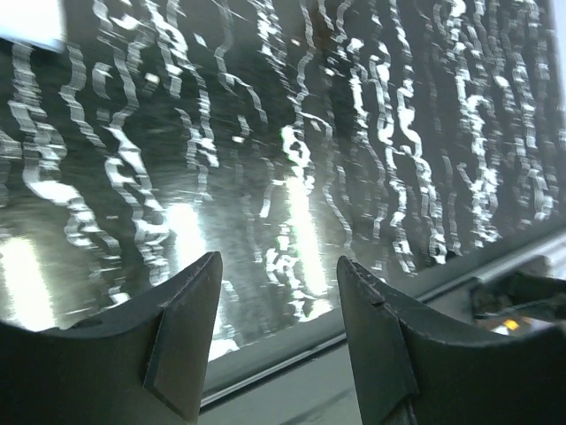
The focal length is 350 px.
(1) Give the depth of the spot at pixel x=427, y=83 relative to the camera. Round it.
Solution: 0.45 m
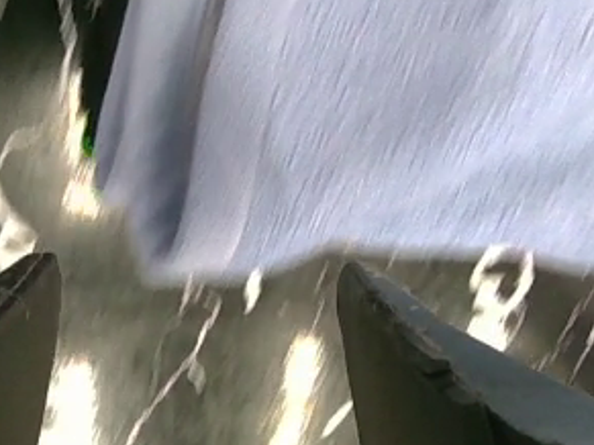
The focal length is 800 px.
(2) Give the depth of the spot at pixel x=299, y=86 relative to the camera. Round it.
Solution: 0.17 m
